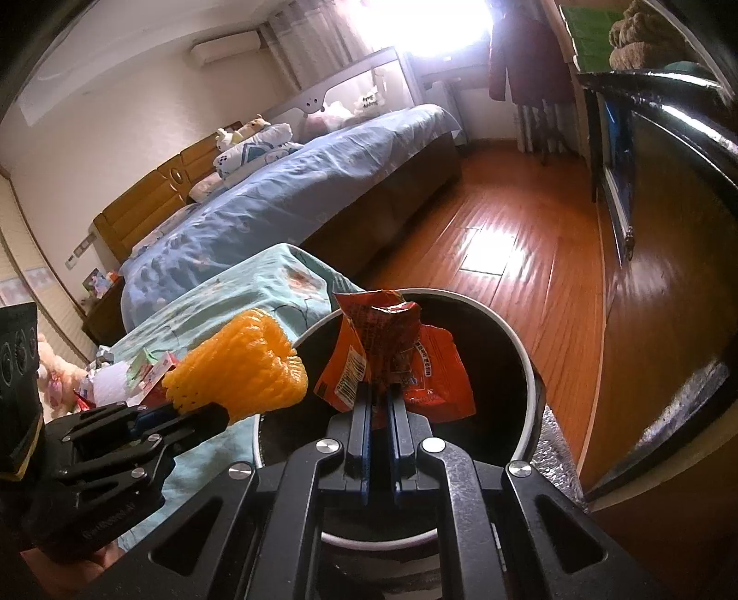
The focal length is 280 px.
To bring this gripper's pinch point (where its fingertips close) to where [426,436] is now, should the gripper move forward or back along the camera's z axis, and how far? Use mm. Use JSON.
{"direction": "back", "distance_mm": 38}

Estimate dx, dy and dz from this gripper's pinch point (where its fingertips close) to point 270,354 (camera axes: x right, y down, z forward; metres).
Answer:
(-0.057, -0.017, 0.016)

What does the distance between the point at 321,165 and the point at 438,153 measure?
0.809 m

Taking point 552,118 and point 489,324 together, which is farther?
point 552,118

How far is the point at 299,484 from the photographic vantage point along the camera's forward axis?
0.209ft

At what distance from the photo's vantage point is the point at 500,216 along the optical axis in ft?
3.735

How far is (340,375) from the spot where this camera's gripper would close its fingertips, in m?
0.026

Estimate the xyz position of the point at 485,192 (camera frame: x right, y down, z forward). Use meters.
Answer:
(0.593, -0.666, 1.342)

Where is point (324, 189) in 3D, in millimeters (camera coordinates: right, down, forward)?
(-156, -394, 813)

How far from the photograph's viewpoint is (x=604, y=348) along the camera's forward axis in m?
0.407

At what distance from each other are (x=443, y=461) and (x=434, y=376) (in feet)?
0.220

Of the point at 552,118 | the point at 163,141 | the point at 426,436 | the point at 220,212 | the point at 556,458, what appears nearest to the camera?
the point at 426,436

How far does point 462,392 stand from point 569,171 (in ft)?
6.029

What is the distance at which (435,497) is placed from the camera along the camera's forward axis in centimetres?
6.8

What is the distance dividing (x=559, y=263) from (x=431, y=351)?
3.058 ft

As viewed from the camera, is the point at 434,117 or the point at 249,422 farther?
the point at 434,117

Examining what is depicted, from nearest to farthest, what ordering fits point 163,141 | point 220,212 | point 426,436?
point 426,436, point 220,212, point 163,141

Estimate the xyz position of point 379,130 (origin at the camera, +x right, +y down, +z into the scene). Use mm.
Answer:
(19, -773, 1002)

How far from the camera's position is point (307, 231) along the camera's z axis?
80.2 cm

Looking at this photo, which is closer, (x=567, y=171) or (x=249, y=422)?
(x=249, y=422)

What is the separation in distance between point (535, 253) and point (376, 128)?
81.2cm

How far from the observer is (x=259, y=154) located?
1500 mm

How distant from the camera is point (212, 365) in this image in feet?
0.458

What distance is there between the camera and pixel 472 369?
21.5 centimetres

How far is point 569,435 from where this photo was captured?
0.459m

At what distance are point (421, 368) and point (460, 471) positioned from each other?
72 mm

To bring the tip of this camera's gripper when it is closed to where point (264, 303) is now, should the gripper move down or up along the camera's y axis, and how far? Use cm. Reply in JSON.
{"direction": "up", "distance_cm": 5.1}
